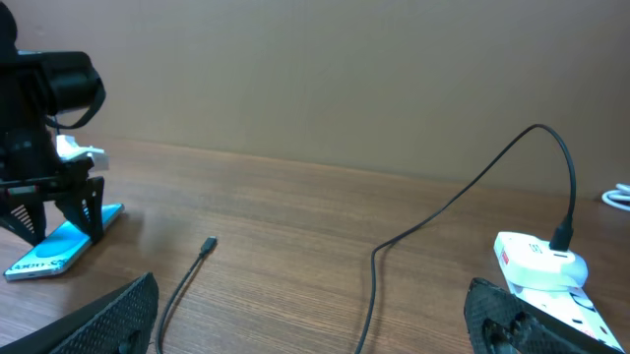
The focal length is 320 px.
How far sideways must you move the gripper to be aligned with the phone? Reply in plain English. Should be 11.8 inches to the left.
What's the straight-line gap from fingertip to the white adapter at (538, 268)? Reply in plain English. Distance is 12.1 inches.
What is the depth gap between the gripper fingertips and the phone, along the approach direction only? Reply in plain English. About 8.6 inches along the axis.
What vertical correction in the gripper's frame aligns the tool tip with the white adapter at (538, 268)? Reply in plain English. You'd move 5.4 inches down.
